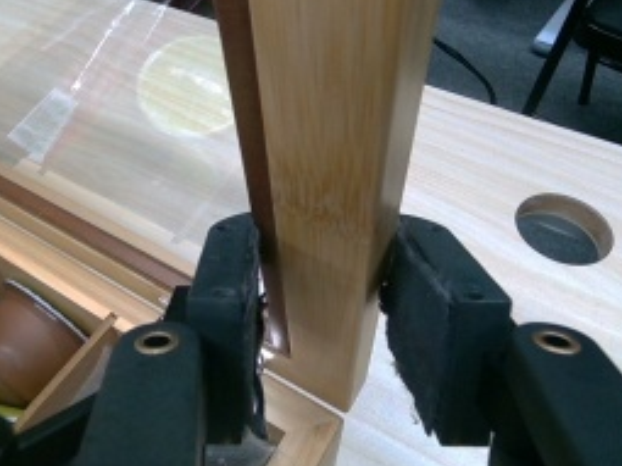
What's the distance to point column 540, row 64 from the camera position, in centimetres? Answer in JSON.
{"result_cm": 147.4}
What's the distance to point column 530, row 252 from the camera position, in centimetres? Answer in JSON.
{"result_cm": 28.6}
What's the distance to point column 613, row 174 from the camera position, in centimetres? Answer in JSON.
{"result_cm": 32.4}
What's the distance to point column 545, row 150 from the camera position, in centimetres? Answer in JSON.
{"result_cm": 33.7}
What's the distance to point column 240, row 269 from the camera position, in centimetres? Answer in JSON.
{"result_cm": 7.8}
